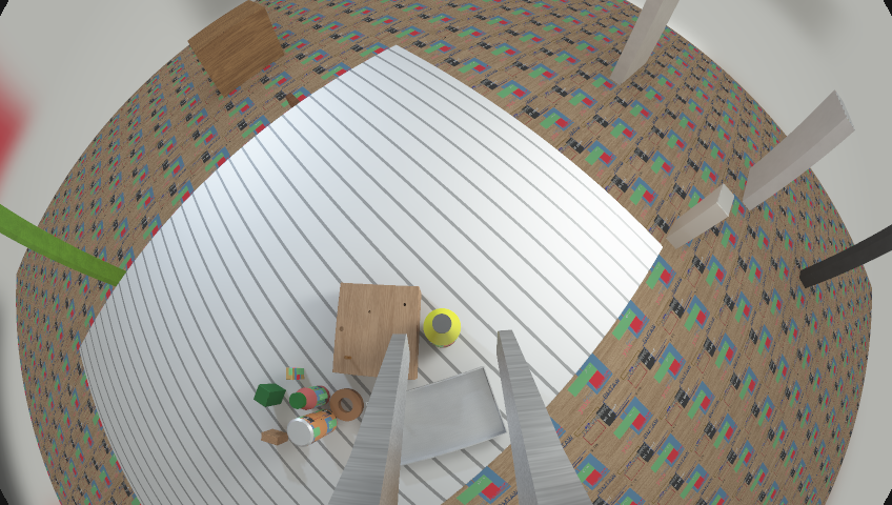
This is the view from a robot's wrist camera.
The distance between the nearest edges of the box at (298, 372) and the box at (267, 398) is 4 centimetres.
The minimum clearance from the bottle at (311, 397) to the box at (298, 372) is 3 centimetres.
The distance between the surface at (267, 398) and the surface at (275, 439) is 9 centimetres.
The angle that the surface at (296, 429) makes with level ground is 0 deg.
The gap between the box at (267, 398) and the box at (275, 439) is 6 centimetres.
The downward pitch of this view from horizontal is 71 deg.
